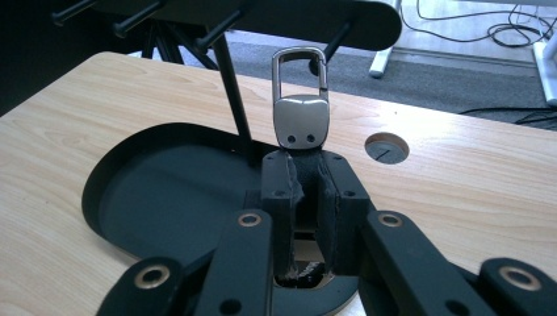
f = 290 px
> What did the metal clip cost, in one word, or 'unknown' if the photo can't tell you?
Unknown
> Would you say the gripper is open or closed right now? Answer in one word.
Closed
> So which is further, the pegs @ (x=338, y=41) or the spot at (x=359, y=152)?
the spot at (x=359, y=152)
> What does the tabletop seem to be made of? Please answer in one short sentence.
It seems to be made of light wood or a wood-look laminate.
